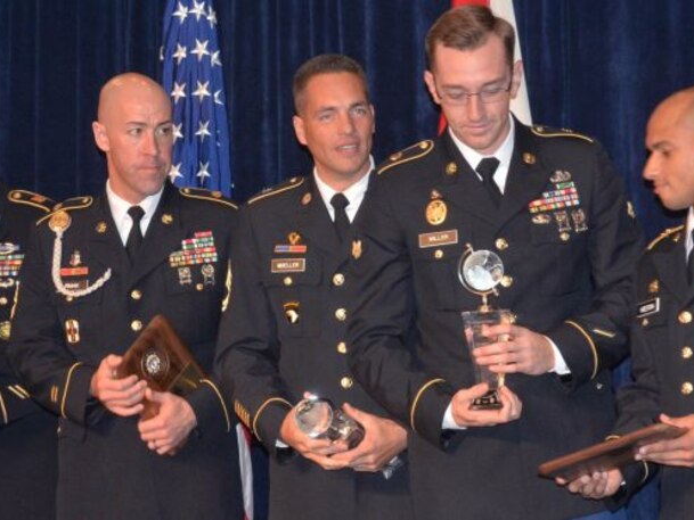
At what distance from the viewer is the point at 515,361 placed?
141 inches

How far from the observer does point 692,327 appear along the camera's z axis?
3780mm

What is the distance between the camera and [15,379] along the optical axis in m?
5.16

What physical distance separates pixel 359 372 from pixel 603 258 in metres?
0.81

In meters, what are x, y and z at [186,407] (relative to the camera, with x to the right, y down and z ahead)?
(-0.55, 0.50, 4.51)

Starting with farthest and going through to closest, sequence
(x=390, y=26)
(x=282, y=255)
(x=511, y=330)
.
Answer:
(x=390, y=26) → (x=282, y=255) → (x=511, y=330)

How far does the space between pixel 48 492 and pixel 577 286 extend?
7.89 feet

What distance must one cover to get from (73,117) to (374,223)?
272 cm

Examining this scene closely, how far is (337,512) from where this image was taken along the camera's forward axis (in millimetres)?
4219

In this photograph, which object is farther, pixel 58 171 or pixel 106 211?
pixel 58 171

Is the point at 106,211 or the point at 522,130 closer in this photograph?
the point at 522,130

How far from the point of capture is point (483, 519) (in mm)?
3727

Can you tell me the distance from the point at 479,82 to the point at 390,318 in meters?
0.75

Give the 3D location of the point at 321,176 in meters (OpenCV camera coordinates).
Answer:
(-0.09, -0.29, 4.64)

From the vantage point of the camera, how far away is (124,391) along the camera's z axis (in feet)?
14.4

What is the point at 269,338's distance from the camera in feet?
14.6

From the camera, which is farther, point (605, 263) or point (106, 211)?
point (106, 211)

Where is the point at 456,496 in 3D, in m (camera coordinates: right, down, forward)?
(0.31, 0.68, 3.77)

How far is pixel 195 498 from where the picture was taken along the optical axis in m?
4.62

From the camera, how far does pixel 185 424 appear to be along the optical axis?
450 centimetres

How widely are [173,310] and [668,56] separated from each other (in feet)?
6.98

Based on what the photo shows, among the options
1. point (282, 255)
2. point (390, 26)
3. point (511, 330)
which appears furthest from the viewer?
point (390, 26)

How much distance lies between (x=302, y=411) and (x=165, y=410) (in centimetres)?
72
